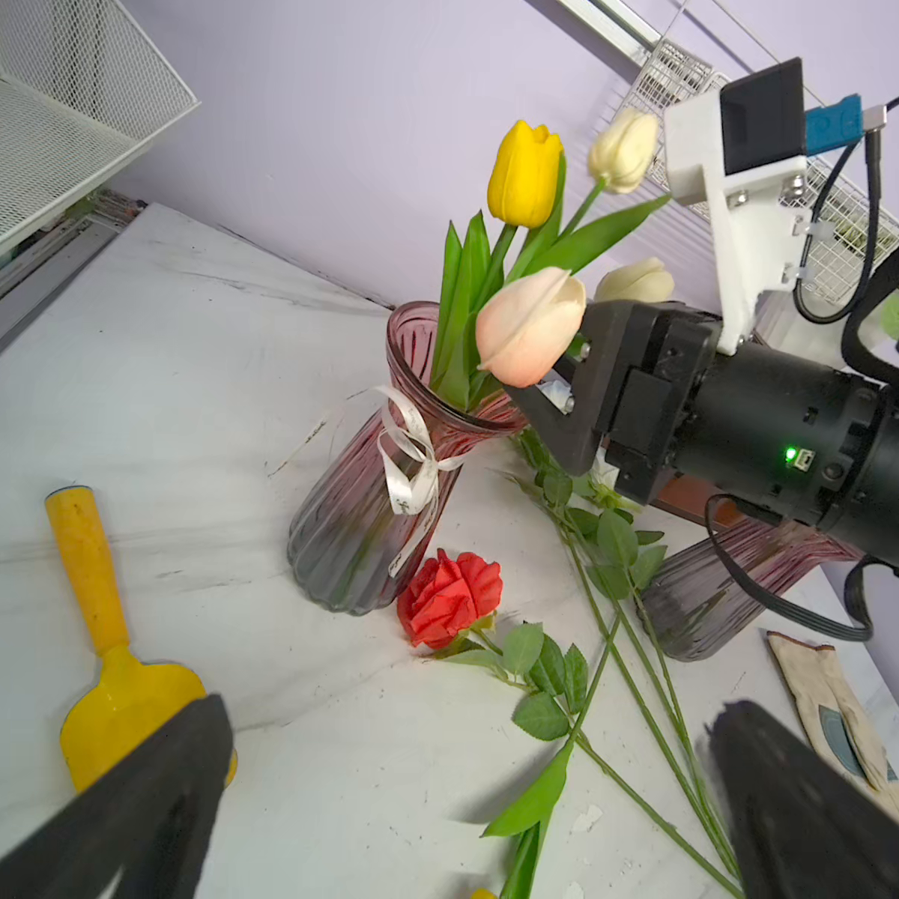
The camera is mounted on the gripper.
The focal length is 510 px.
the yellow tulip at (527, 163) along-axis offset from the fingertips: 212 millimetres
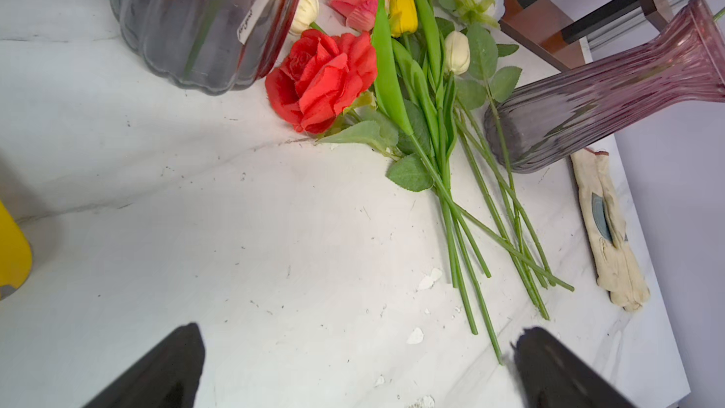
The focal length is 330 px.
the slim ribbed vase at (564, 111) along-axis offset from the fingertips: 279 millimetres
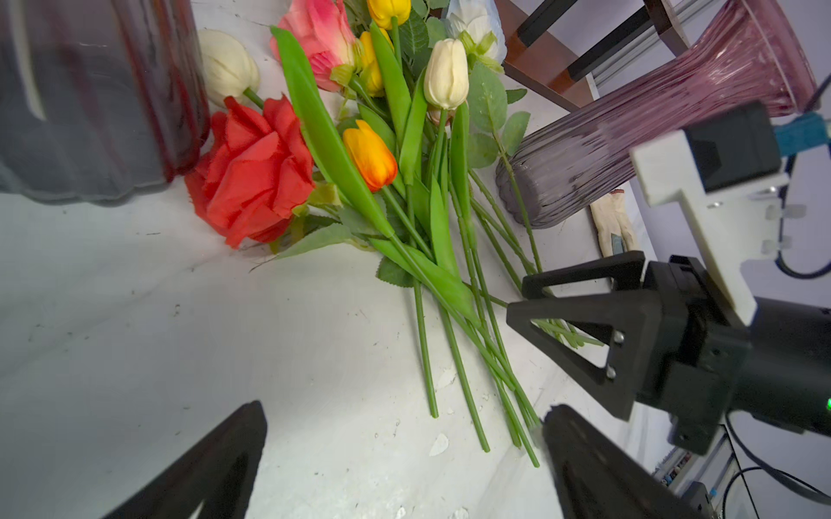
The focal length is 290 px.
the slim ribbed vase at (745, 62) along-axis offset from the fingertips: 163 millimetres
